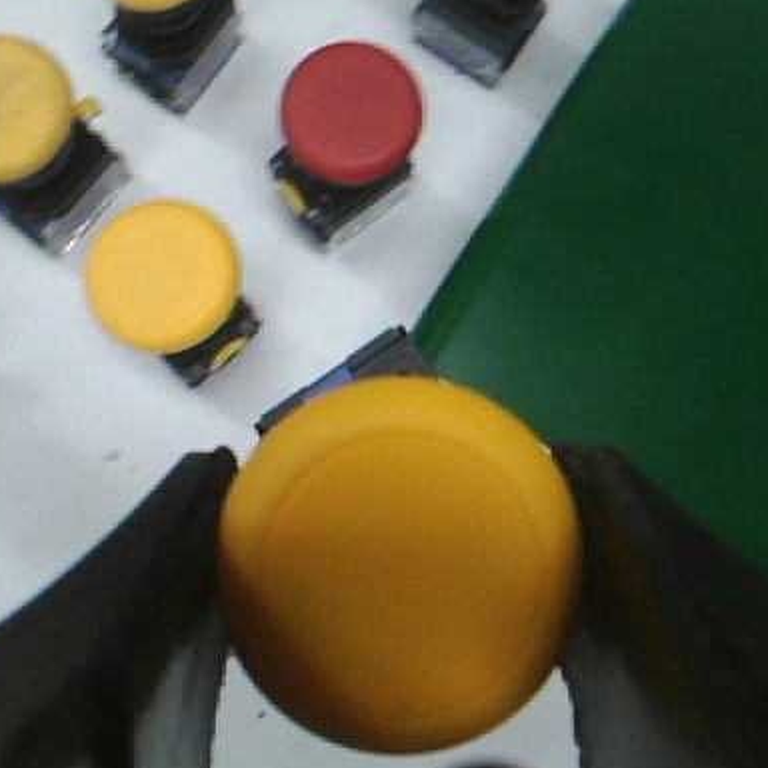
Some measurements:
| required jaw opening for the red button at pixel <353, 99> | 0.036 metres |
